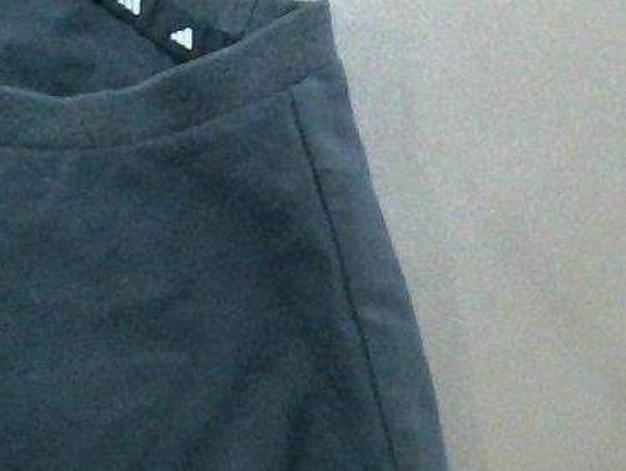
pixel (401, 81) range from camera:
7.9 inches
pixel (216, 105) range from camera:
7.5 inches
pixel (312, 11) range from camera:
7.6 inches
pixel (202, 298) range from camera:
7.1 inches
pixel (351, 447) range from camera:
6.7 inches
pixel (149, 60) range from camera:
7.8 inches
